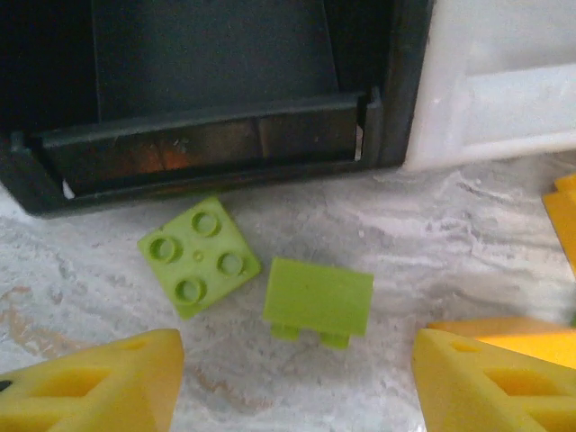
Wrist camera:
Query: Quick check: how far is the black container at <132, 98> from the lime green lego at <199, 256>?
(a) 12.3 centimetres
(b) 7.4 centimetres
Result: b
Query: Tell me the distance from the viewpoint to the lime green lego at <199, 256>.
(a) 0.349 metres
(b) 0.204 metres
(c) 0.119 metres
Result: c
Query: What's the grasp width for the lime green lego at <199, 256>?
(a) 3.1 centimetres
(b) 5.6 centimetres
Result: a
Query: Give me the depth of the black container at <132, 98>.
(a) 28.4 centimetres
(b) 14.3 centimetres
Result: b
